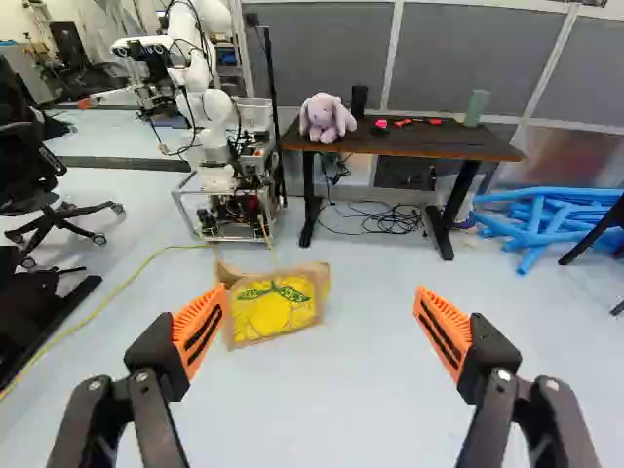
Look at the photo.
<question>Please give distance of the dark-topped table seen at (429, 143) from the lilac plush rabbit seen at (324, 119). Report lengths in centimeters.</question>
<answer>From the dark-topped table seen at (429, 143) to the lilac plush rabbit seen at (324, 119) it is 50.0 cm.</answer>
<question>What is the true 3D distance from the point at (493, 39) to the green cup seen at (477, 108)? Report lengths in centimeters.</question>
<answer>The distance of the point at (493, 39) from the green cup seen at (477, 108) is about 35.9 cm.</answer>
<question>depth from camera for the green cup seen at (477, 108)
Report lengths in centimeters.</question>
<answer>The image puts the green cup seen at (477, 108) at a depth of 122.0 cm.</answer>
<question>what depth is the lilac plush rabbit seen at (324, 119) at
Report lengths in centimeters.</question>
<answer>The range from the camera to the lilac plush rabbit seen at (324, 119) is 100.2 cm.</answer>
